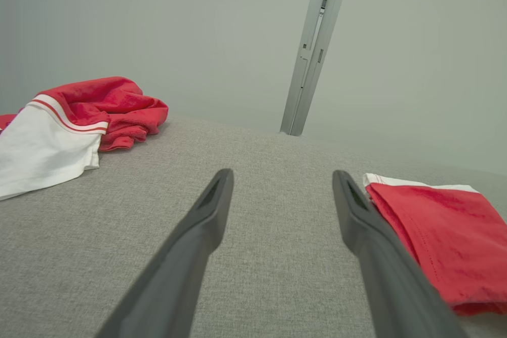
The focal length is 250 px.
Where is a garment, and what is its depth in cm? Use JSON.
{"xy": [91, 115], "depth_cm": 29.3}
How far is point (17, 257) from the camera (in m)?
0.179
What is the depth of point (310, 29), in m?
0.649
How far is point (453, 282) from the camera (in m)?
0.188
